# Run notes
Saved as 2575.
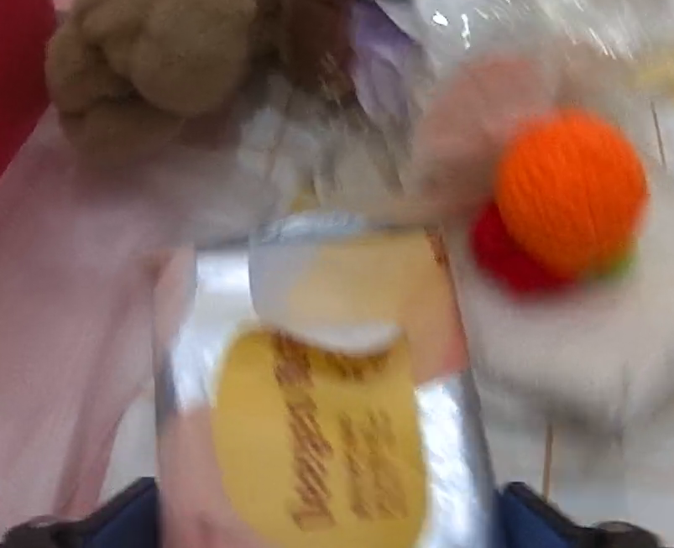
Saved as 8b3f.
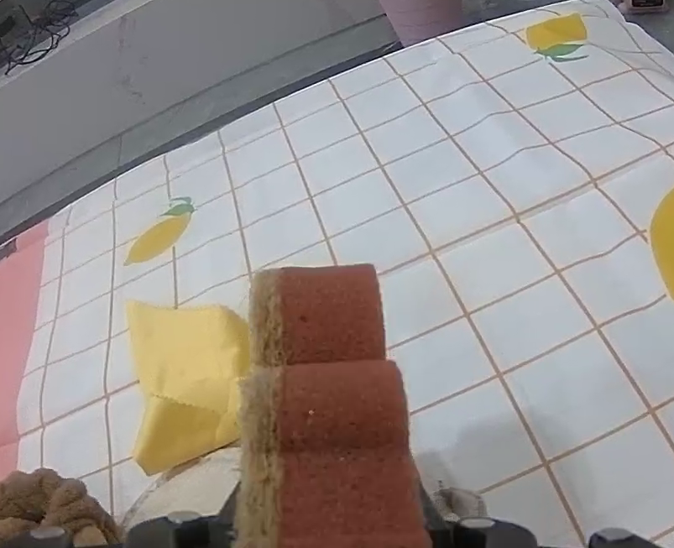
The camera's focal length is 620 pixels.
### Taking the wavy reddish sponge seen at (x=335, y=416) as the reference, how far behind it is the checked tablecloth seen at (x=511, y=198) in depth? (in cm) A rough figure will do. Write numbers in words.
twenty-four centimetres

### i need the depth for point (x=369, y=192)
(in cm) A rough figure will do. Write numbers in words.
thirty-eight centimetres

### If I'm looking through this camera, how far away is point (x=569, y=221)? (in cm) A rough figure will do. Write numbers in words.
thirty-one centimetres

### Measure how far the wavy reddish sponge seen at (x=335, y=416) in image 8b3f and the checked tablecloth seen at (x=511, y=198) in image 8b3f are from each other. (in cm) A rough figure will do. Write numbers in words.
twenty-seven centimetres

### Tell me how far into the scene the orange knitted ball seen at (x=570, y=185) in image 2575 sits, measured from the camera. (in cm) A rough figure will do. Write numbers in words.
fifteen centimetres

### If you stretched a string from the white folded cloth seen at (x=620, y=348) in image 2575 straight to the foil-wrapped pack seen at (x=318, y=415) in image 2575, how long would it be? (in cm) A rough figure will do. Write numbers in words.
nine centimetres

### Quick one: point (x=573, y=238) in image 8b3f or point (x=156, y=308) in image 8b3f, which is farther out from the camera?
point (x=156, y=308) in image 8b3f

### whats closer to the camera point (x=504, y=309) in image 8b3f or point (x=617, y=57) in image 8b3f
point (x=504, y=309) in image 8b3f

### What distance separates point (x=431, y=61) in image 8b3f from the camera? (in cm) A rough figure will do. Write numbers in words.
forty-seven centimetres

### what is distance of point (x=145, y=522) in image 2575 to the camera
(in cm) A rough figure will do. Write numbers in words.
eleven centimetres

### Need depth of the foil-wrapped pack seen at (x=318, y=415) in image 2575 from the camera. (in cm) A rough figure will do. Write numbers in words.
twelve centimetres

